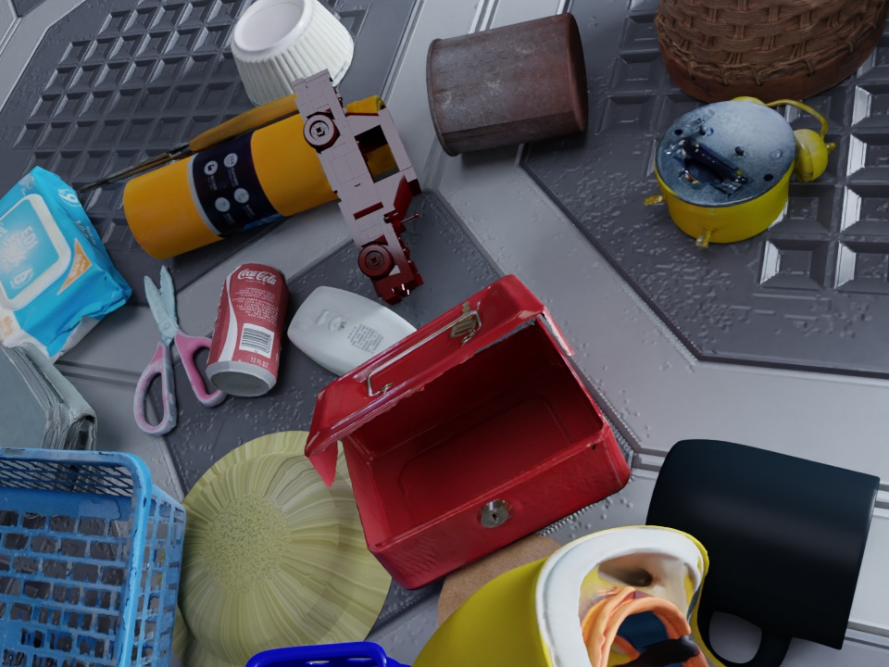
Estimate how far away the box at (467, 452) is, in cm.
51.6
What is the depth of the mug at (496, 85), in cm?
65.5
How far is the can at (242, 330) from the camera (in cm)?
65.8
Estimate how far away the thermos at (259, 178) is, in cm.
72.0
